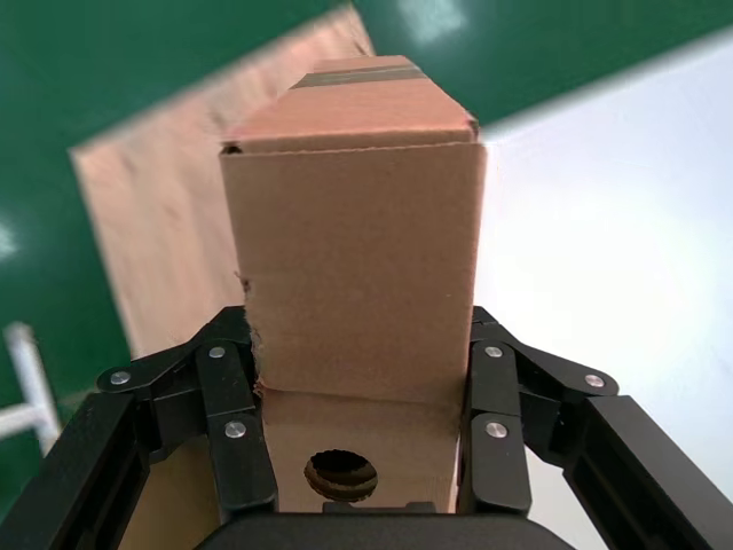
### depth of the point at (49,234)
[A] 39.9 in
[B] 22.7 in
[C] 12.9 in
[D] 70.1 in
B

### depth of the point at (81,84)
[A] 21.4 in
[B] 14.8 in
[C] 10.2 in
A

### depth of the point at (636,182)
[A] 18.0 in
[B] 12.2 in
A

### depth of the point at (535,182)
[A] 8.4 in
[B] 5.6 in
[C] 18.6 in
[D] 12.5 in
C

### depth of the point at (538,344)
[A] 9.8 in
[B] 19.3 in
B

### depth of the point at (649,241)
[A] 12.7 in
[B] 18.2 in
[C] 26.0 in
B

